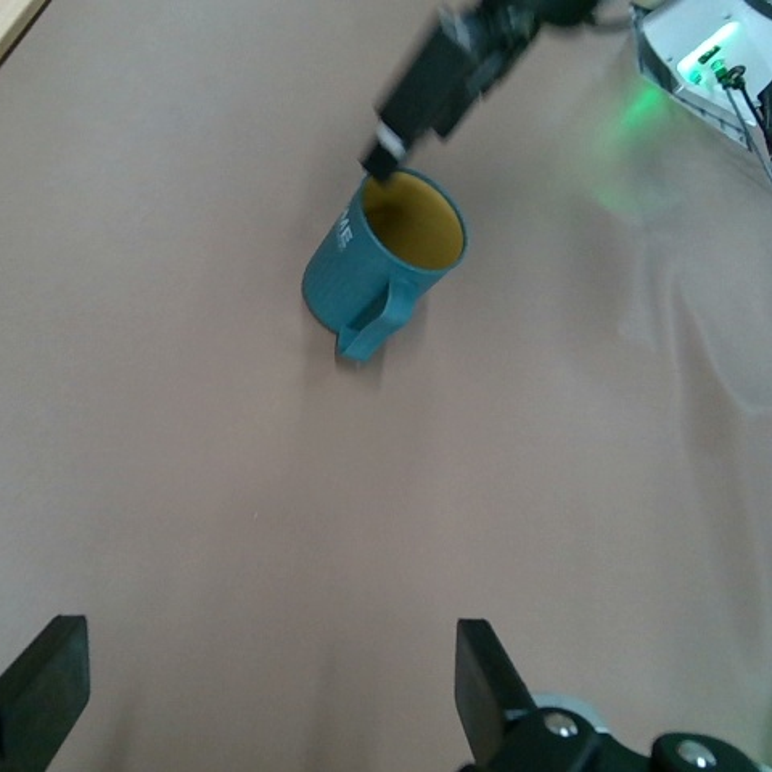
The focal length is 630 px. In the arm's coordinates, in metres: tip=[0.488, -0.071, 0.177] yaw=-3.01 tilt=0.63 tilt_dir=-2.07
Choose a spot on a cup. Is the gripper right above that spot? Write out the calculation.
Cup: at (378, 258)
Spot straight below the gripper: (155, 645)
Gap right in the image ≈ 0.099 m
Gap up in the image ≈ 0.211 m
Image right, in the arm's axes = (cos(yaw), sin(yaw)) = (cos(-3.01), sin(-3.01)) = (-0.991, -0.131)
Image up, in the arm's axes = (-sin(yaw), cos(yaw)) = (0.131, -0.991)
Move = gap right × image right + gap up × image up = 0.099 × (-0.991, -0.131) + 0.211 × (0.131, -0.991) = (-0.070, -0.222) m
Target = tip + move = (0.488, -0.071) + (-0.070, -0.222) = (0.418, -0.293) m
Length of the move = √((-0.070)² + (-0.222)²) = 0.233 m
Lined up (within 0.02 m)? 0.233 ≥ 0.02, so no
